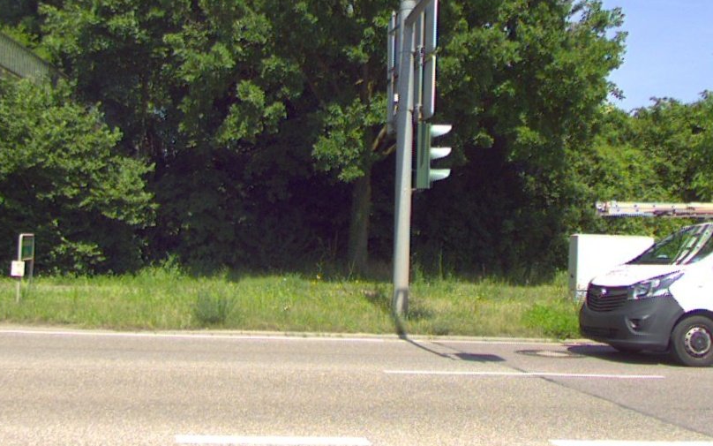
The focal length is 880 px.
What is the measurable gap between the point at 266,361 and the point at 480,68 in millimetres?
12259

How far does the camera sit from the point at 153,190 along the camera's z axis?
23.6m

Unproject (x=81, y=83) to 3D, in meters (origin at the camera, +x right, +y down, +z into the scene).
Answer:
(-7.23, -3.54, 22.30)

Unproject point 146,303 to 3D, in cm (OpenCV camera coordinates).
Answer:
(-357, 133, 1457)

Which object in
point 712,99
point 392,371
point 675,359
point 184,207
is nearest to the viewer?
point 392,371

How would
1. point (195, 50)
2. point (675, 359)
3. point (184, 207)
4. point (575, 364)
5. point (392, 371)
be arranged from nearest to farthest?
1. point (392, 371)
2. point (575, 364)
3. point (675, 359)
4. point (195, 50)
5. point (184, 207)

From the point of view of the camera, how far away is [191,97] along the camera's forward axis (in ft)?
68.5

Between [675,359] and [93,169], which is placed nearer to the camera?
[675,359]

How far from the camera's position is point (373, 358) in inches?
443

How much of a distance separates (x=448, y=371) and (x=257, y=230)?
609 inches

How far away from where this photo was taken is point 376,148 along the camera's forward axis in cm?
2452

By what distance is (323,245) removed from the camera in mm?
27418

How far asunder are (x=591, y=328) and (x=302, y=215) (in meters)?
15.6

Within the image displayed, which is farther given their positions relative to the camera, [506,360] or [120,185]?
[120,185]

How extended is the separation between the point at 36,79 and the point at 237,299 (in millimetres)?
12180

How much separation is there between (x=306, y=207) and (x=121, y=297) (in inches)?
539

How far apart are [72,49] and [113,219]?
4.28 metres

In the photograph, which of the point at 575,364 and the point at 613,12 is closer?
the point at 575,364

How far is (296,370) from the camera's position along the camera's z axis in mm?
9795

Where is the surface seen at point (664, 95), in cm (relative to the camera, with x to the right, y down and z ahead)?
(988, -402, 3088)

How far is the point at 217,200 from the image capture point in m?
23.7

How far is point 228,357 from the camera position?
10.7 metres

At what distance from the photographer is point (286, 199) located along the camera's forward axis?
28073 millimetres
